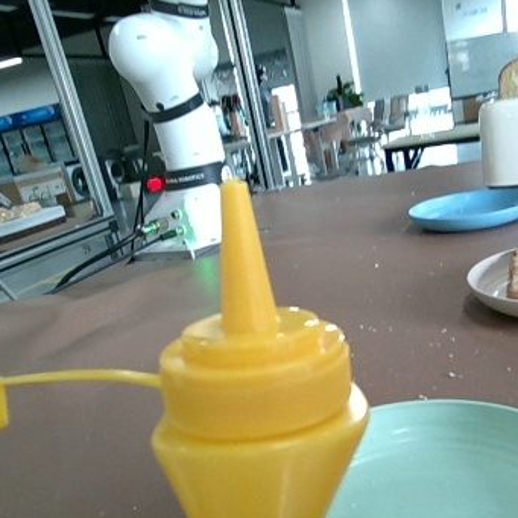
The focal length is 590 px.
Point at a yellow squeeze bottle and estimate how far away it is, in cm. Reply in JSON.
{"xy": [259, 430], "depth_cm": 10.7}
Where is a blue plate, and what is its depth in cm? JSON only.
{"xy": [448, 221], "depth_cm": 86.9}
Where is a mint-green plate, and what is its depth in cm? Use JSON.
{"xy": [482, 505], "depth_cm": 31.1}
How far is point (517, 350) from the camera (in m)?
0.484
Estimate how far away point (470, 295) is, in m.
0.623
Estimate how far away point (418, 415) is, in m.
0.374
